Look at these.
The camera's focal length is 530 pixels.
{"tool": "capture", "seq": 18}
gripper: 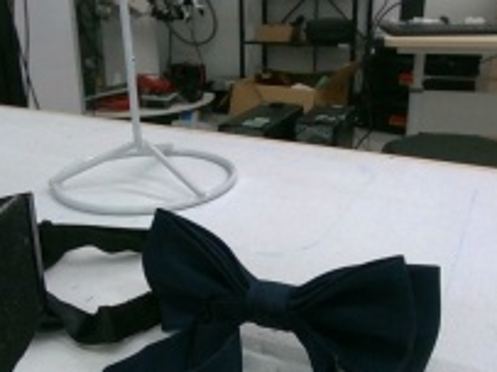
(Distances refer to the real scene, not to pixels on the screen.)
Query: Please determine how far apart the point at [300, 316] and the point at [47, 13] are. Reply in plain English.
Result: That's roughly 2.62 metres.
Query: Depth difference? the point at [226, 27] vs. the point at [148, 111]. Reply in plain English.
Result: 0.52 metres, approximately.
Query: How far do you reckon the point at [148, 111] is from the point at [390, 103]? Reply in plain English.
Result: Straight line: 1.34 metres.
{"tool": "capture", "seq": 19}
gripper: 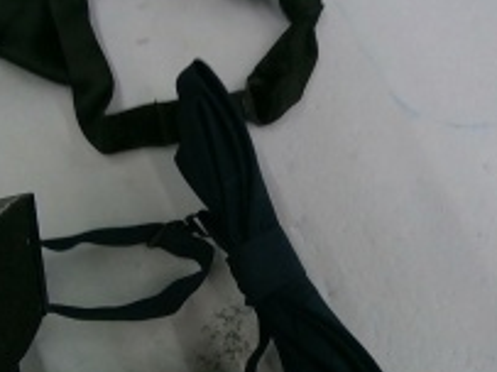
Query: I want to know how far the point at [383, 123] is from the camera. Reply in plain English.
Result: Looks like 0.19 metres.
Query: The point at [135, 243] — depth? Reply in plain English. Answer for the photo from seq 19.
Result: Depth: 0.17 metres.
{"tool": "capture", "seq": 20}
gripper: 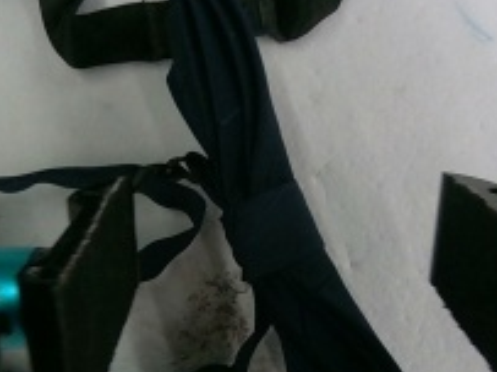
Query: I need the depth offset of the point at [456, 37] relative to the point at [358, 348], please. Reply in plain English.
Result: Depth difference is 0.06 metres.
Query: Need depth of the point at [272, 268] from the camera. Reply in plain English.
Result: Roughly 0.11 metres.
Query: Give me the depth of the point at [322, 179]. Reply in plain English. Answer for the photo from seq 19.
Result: It's roughly 0.19 metres from the lens.
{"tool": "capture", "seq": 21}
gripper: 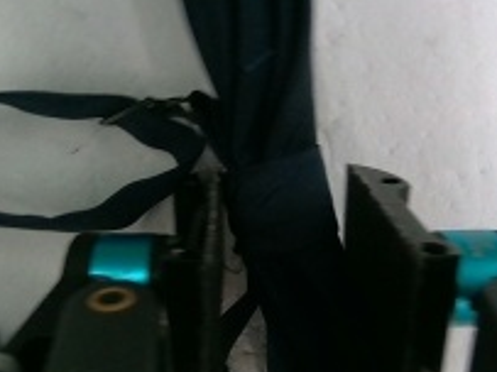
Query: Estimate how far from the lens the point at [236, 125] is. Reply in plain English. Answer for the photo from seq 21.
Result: It's 0.09 metres away.
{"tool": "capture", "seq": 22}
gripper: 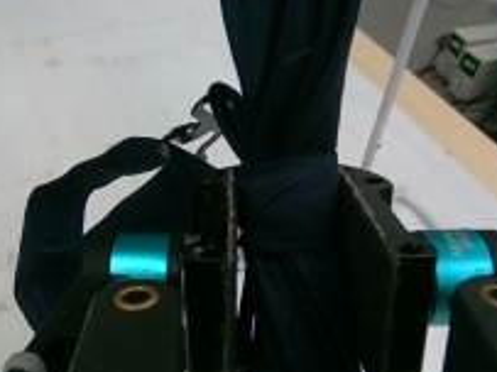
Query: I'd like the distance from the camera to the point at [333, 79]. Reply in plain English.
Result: I'd estimate 0.10 metres.
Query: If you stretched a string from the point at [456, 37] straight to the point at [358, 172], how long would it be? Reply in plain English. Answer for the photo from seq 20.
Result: I get 0.05 metres.
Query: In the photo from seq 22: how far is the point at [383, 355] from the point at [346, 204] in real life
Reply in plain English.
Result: Just about 0.03 metres.
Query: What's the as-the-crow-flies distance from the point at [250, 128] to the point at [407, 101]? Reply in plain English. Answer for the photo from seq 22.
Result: approx 0.42 metres
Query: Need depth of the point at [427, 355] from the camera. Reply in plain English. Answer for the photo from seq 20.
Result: About 0.14 metres.
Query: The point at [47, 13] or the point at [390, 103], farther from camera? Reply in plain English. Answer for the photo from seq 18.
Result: Farther: the point at [390, 103]
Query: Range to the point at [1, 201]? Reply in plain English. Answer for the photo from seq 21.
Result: Its depth is about 0.11 metres.
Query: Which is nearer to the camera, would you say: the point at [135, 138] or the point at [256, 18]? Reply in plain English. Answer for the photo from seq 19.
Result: The point at [135, 138] sits closer.
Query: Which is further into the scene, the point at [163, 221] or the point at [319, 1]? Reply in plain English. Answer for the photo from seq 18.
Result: That would be the point at [319, 1].
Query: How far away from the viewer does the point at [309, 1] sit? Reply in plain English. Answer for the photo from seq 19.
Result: Roughly 0.19 metres from the viewpoint.
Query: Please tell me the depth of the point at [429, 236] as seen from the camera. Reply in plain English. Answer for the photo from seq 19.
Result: Roughly 0.18 metres.
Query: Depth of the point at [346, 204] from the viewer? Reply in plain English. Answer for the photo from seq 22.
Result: About 0.10 metres from the camera.
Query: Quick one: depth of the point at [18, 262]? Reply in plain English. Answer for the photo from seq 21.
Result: Its depth is about 0.11 metres.
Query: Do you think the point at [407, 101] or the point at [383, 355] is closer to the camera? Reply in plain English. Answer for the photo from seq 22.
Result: The nearer one is the point at [383, 355].
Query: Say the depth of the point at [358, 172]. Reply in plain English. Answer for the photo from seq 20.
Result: Roughly 0.14 metres.
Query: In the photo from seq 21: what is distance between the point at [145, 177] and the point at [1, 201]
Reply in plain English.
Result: Just about 0.03 metres.
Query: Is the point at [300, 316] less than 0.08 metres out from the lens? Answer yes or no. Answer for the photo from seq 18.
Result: no
